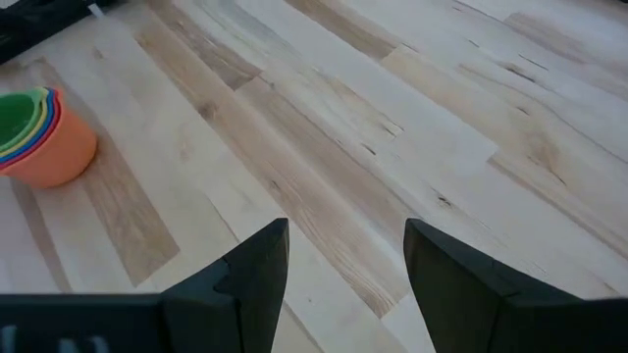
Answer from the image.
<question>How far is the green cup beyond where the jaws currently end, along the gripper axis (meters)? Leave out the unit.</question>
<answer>0.197</answer>
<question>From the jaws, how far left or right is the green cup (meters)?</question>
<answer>left by 0.283</answer>
